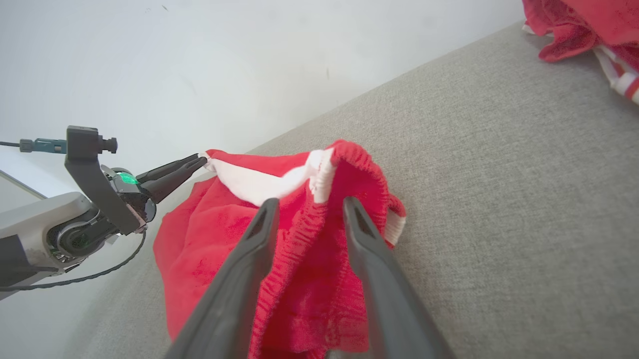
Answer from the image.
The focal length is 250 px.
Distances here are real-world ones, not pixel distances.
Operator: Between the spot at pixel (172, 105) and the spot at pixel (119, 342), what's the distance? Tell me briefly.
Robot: ~506 millimeters
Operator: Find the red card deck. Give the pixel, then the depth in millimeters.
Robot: I can't see the red card deck here.
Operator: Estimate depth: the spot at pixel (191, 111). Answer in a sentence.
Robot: The camera is 563 millimeters from the spot at pixel (191, 111).
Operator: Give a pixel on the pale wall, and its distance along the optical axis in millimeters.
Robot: (249, 59), 462 millimeters
